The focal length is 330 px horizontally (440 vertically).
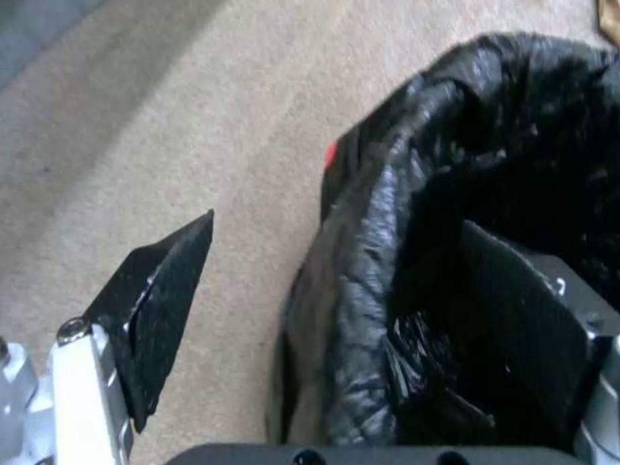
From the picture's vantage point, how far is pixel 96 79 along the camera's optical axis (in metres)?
0.396

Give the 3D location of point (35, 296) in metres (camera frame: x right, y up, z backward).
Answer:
(-0.272, -0.048, -0.322)

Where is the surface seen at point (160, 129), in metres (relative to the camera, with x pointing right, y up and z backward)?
(-0.181, 0.094, -0.396)

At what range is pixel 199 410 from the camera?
12.86 inches

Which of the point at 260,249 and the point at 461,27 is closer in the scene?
the point at 260,249

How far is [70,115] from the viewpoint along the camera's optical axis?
14.84 inches

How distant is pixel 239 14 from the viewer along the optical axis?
1.541ft

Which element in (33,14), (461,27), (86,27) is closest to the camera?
(33,14)

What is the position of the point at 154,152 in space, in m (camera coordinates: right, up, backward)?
(-0.184, 0.071, -0.386)

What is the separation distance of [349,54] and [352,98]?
0.202ft

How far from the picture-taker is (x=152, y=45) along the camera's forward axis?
1.400 ft

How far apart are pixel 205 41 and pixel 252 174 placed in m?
0.163

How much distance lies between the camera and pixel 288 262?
0.386m

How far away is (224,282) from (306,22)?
31.8 cm

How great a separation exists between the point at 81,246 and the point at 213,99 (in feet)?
0.652

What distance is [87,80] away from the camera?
0.393 m

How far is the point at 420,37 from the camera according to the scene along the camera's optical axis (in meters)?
0.531

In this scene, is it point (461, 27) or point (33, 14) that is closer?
point (33, 14)

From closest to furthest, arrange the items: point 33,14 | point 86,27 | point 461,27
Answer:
point 33,14
point 86,27
point 461,27

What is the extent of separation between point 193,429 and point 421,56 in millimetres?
502

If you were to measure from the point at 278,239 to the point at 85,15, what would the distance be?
330 millimetres

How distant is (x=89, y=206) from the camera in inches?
13.97

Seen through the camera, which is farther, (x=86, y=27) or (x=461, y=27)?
(x=461, y=27)
